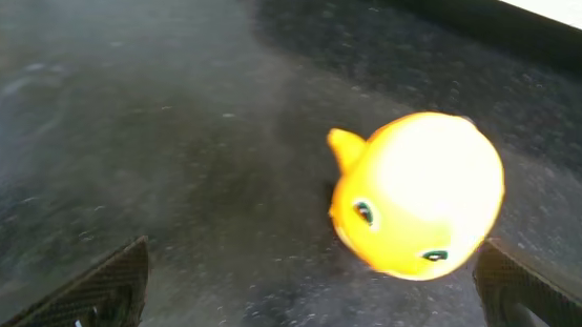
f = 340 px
Find the depth of the worktop near (152, 124).
=> 28.8 cm.
I need the actual distance from the spot at (213, 133) to the worktop near (152, 124), not the on-screen one.
=> 5.4 cm.
Tell which is farther away: the spot at (378, 303) or the spot at (356, 40).
=> The spot at (356, 40).
Identify the one closer to the camera: the spot at (150, 101) or the spot at (463, 245).
=> The spot at (463, 245).
Report the depth value at the spot at (213, 133).
=> 28.3 cm.
What distance separates the spot at (282, 8) from the camera?
=> 32.8 cm.
Along the viewing direction, how far away is the spot at (139, 66)?
=> 31.1 cm.
